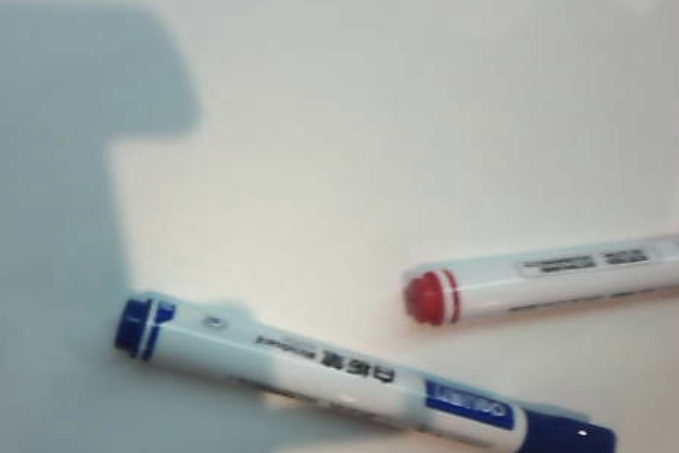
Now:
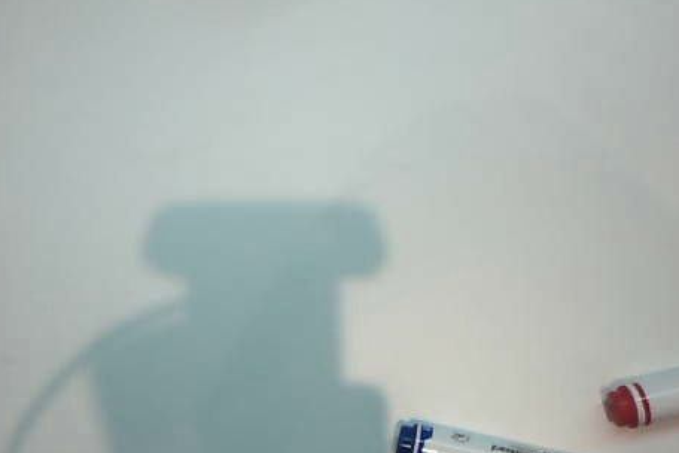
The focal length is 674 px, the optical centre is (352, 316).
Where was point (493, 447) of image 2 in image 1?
[259, 340]
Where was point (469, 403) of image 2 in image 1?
[235, 276]
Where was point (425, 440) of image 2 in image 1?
[162, 323]
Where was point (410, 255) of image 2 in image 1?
[167, 47]
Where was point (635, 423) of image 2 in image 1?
[439, 319]
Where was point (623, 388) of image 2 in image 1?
[430, 274]
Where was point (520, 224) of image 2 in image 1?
[332, 31]
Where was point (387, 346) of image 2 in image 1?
[121, 181]
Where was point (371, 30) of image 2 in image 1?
out of view
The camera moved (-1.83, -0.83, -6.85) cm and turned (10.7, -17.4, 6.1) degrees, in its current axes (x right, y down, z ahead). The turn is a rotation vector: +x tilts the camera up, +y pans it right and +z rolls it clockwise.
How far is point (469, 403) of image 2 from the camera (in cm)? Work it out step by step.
In image 1: (235, 276)
Lens distortion: small
Without the rotation = (235, 276) rotated by (-10.7, 17.4, -6.1) degrees = (445, 405)
Parallax in x = 445 - 469 = -24 px
Pixels from centre = 445 - 352 = 93 px
Depth = (focal length * move right - pixels from centre * move ahead) / parallax = (674 * (-1.83) - 93 * (-6.85)) / (-24) = (-1233.42 - (-637.05)) / (-24) = -596.37 / (-24) = 24.8 cm
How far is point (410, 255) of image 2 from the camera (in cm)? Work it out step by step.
In image 1: (167, 47)
Lens distortion: small
Without the rotation = (167, 47) rotated by (-10.7, 17.4, -6.1) degrees = (362, 201)
Parallax in y = 201 - 255 = -54 px
Pixels from centre = 201 - 316 = -115 px
Depth = (focal length * move down - pixels from centre * move ahead) / parallax = (674 * (-0.83) - (-115) * (-6.85)) / (-54) = (-559.42 - 787.75) / (-54) = -1347.17 / (-54) = 24.9 cm
